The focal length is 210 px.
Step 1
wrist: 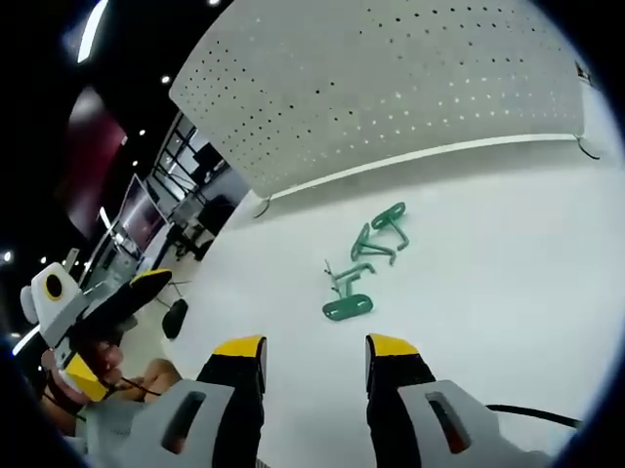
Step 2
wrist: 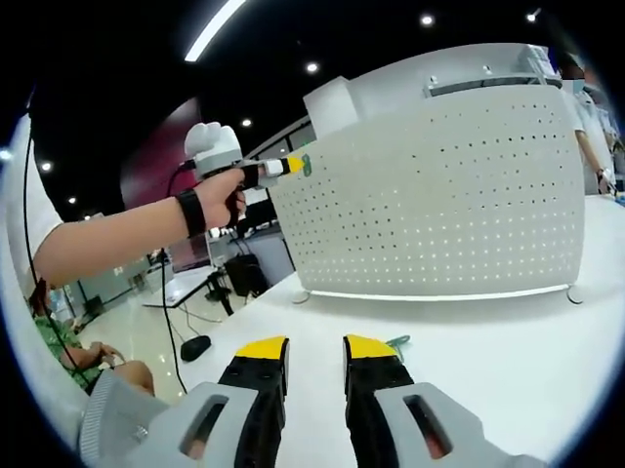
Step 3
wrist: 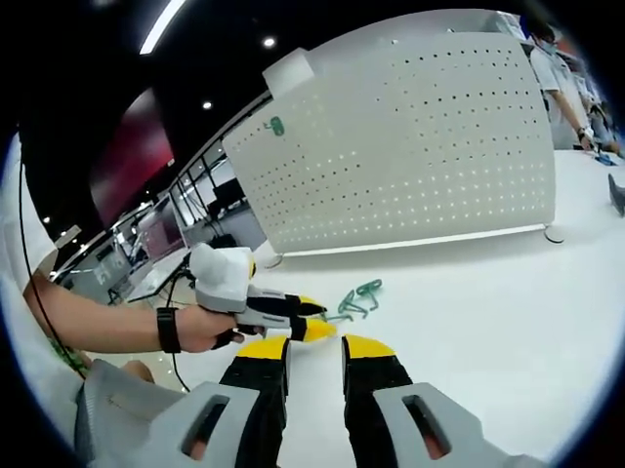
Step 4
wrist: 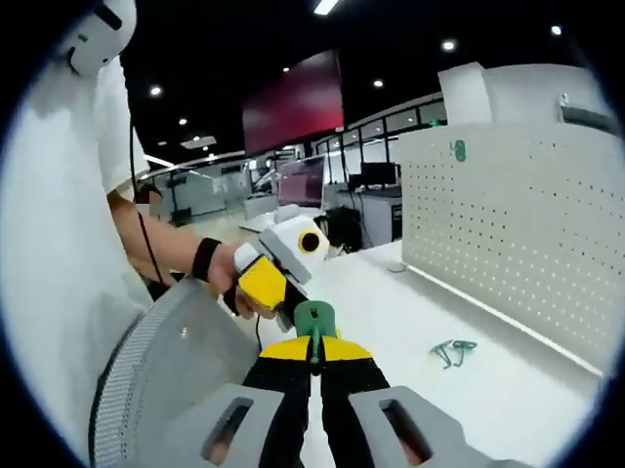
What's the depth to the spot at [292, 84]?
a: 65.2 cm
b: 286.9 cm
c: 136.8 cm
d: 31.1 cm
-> a: 65.2 cm
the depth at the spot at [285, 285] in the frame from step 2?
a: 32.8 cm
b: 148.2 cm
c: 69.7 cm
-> c: 69.7 cm
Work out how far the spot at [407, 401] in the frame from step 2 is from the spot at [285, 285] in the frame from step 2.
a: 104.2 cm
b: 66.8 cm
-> b: 66.8 cm
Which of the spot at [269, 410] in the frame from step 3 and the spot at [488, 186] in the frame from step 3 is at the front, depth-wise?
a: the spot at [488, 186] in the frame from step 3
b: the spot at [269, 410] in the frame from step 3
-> b: the spot at [269, 410] in the frame from step 3
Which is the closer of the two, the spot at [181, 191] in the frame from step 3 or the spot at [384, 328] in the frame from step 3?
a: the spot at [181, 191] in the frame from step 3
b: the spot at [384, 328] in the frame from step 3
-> b: the spot at [384, 328] in the frame from step 3
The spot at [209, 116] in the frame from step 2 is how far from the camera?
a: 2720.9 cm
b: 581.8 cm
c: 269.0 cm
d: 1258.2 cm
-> c: 269.0 cm
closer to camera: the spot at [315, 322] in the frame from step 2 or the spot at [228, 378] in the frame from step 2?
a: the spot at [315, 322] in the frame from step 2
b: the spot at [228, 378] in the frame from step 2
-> b: the spot at [228, 378] in the frame from step 2
